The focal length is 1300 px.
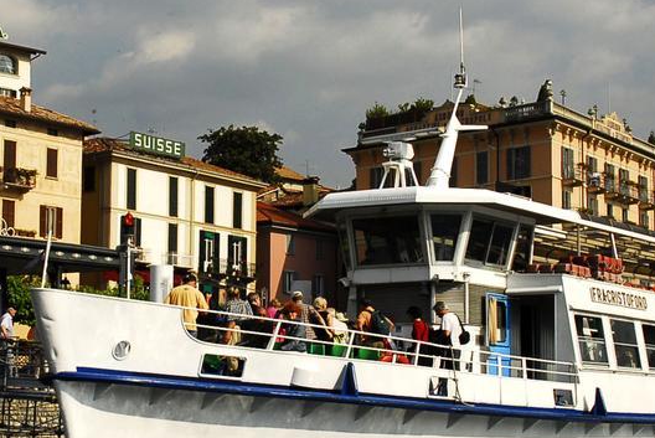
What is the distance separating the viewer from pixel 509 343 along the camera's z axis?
906 inches

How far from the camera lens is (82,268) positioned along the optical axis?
36144mm

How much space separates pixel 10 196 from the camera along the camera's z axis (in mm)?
55513

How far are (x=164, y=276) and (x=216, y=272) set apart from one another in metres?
43.9

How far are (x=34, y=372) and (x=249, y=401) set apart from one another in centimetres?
1193

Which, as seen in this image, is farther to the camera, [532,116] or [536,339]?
[532,116]

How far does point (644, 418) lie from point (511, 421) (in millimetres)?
3921

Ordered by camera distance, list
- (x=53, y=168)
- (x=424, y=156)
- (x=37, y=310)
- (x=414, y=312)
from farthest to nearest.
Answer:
1. (x=424, y=156)
2. (x=53, y=168)
3. (x=414, y=312)
4. (x=37, y=310)

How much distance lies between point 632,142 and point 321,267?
2045cm

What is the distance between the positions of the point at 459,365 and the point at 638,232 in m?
7.24

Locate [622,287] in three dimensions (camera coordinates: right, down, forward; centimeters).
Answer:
(541, 126, 2440)

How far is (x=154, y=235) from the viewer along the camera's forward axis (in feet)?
199

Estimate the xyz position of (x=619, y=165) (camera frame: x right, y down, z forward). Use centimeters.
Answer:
(1617, -294, 7382)

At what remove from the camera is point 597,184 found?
68.9m

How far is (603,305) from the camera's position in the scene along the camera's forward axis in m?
23.7

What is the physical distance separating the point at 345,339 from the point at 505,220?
5.27m

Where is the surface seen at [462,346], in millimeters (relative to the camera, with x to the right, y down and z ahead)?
(2058, 1962, 20129)

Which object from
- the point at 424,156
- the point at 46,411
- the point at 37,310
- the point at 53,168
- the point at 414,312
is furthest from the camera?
the point at 424,156

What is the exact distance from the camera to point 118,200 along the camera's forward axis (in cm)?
5965

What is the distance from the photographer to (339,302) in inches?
2610

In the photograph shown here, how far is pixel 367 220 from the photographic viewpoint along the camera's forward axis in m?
22.8

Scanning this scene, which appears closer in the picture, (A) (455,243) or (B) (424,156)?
(A) (455,243)

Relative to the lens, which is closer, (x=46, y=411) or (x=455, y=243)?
(x=455, y=243)
